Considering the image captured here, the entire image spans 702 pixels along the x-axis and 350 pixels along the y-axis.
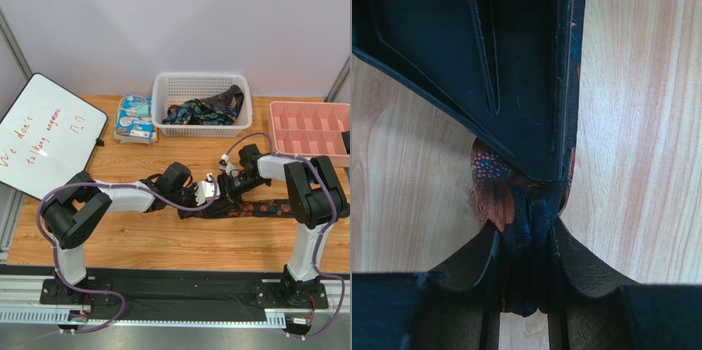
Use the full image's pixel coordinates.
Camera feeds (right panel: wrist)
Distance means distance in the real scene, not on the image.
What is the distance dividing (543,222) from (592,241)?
0.054 metres

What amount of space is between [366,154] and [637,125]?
0.446 feet

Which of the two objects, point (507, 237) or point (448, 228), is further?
point (448, 228)

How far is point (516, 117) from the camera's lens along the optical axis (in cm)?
10.5

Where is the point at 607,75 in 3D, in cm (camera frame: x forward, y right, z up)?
(15.8, 4.1, 5.0)

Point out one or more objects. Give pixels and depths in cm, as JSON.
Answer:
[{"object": "fabric", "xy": [494, 197], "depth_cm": 11.7}]

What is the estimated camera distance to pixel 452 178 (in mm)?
157

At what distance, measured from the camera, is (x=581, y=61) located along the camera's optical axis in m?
0.156

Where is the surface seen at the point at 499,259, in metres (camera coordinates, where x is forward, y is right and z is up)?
(0.088, -0.008, -0.024)

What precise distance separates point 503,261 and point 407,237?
8.8cm

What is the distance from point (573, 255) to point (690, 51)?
5.08 inches

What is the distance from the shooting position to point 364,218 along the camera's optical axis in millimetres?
156

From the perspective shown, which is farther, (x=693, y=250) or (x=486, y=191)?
(x=693, y=250)

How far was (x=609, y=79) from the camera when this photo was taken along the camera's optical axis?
6.22 inches

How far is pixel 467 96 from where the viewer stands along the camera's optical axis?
10.1cm

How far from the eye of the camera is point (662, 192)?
15.8 cm

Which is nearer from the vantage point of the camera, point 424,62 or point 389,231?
point 424,62

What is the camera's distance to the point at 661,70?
0.158 meters
